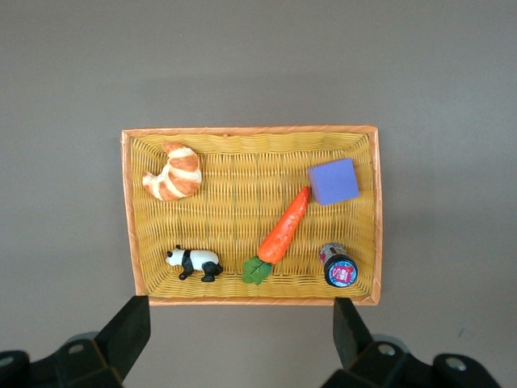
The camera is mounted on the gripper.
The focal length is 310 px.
Operator: If the hand keeps moving straight where it points, how far until the fingertips are level with the basket located at [254, 167]?
Robot: 38.4cm.
Operator: Before approaching the croissant toy located at [178, 181], how far must I move horizontally and vertically to be lined up?
Robot: 12.1cm to the left, 5.8cm up.
Operator: After going 24cm forward, am I still short of the croissant toy located at [178, 181]? (Y/N)
Robot: Y.
Operator: Find how much the basket located at [254, 167] is above or below the end effector axis, per the wrist camera.
Robot: 8.0cm up.
